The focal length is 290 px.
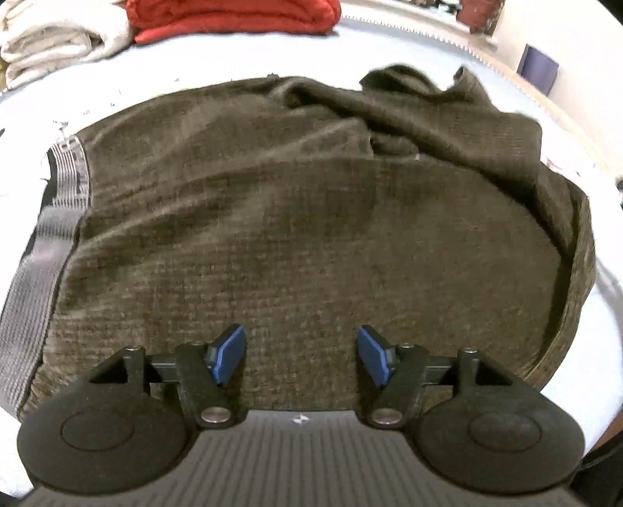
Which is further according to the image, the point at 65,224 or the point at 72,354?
the point at 65,224

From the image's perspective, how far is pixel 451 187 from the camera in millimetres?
252

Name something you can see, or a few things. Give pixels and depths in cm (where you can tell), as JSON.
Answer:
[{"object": "olive-brown pants", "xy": [296, 218], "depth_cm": 20.7}, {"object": "grey elastic waistband", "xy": [51, 250]}]

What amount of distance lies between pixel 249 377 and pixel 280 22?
32.59 inches

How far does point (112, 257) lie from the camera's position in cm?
16.7

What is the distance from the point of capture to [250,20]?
56.8 centimetres

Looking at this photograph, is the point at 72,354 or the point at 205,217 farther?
the point at 205,217

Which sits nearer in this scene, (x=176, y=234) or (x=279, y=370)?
(x=279, y=370)

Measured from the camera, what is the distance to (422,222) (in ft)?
0.746

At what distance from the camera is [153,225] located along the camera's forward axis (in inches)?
7.21

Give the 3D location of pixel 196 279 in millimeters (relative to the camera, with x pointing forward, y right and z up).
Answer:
(176, -69, -12)

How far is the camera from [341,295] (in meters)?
0.183

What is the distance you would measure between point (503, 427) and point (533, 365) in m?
0.186

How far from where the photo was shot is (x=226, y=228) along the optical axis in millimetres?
195

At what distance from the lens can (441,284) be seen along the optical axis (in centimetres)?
19.8

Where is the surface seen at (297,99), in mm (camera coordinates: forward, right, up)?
(309, -9, 192)

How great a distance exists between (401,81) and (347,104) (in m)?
0.100

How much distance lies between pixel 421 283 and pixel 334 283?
0.065 meters
